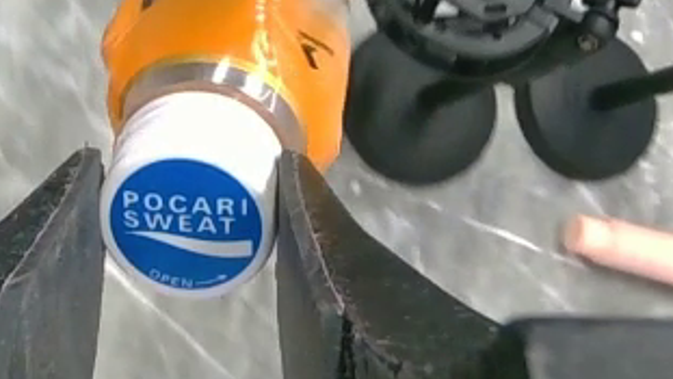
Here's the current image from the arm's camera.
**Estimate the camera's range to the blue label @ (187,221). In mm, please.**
139 mm.

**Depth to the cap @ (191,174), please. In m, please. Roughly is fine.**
0.14 m.

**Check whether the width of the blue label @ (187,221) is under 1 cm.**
No.

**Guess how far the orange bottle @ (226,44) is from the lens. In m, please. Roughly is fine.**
0.16 m.

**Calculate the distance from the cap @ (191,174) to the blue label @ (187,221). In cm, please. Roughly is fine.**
1 cm.

